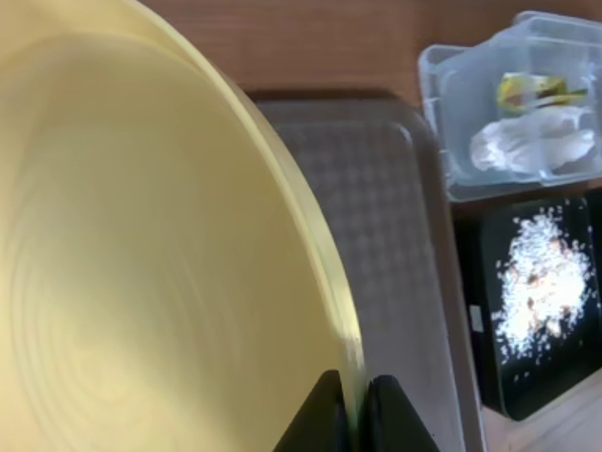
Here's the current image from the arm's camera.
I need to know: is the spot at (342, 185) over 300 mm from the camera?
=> Yes
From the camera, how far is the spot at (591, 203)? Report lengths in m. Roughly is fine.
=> Roughly 0.57 m from the viewpoint.
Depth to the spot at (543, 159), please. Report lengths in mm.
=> Its depth is about 494 mm.
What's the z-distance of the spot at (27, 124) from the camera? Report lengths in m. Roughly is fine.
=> 0.17 m or so.
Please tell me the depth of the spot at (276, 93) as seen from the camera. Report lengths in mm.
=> I'd say 358 mm.
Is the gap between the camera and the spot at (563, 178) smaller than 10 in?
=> No
